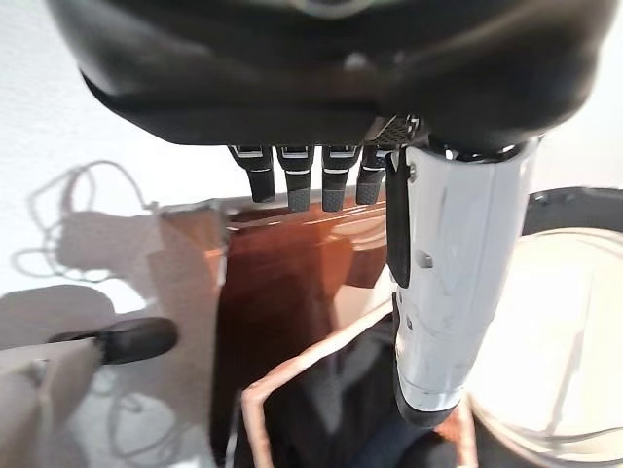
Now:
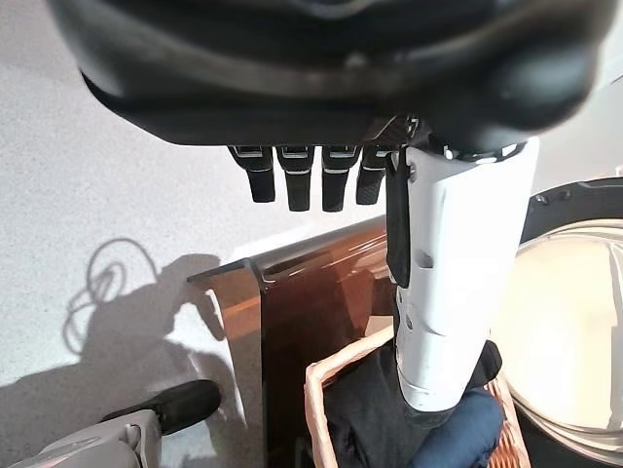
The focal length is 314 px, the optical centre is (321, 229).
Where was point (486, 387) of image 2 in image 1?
hidden
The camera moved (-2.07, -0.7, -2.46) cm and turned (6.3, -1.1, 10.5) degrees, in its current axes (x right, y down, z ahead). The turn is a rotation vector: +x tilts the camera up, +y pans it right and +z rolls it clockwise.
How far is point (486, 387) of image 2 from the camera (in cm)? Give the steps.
In image 1: hidden, so can't triangulate
Depth ≈ 35.9 cm
